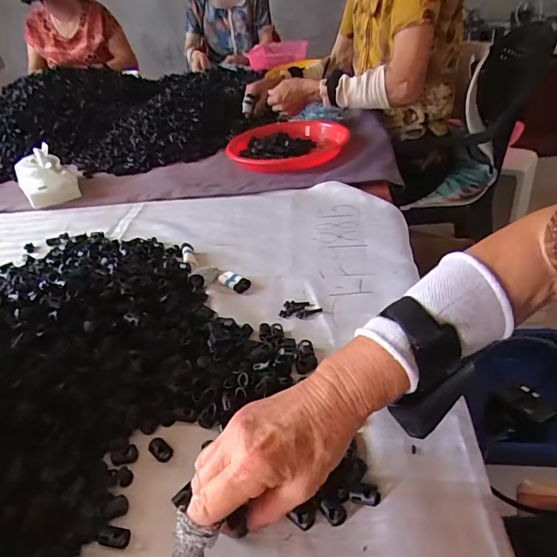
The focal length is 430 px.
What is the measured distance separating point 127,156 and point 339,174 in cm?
46.8

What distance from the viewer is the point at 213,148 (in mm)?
890

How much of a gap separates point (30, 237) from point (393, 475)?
0.669 m

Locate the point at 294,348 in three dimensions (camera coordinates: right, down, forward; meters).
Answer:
(0.016, 0.069, 0.421)

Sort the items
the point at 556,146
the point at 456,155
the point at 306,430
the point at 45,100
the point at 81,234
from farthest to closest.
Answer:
1. the point at 556,146
2. the point at 45,100
3. the point at 456,155
4. the point at 81,234
5. the point at 306,430

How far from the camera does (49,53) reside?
1605 millimetres

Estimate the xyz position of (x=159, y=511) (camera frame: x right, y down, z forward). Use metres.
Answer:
(-0.089, 0.174, 0.318)

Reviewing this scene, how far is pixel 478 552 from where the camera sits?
269mm

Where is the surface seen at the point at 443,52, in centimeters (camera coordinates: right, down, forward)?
(27.6, -37.9, 71.3)

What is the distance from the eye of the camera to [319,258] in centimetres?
55.0

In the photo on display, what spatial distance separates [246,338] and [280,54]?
0.920 metres

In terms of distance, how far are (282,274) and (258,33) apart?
3.054 ft

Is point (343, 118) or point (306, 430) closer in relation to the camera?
point (306, 430)

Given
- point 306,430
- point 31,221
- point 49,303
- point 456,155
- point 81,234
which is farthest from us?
point 456,155

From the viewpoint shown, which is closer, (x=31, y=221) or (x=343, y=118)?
(x=31, y=221)

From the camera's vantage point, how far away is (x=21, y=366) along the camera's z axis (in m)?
0.352

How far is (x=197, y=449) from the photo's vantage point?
1.152 feet

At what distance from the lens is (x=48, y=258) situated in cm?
62.3

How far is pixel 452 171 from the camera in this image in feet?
2.833

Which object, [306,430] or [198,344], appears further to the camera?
[198,344]

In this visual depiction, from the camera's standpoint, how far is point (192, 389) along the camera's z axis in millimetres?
384

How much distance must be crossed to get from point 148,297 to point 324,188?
0.346m

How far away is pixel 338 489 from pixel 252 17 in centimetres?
117.9
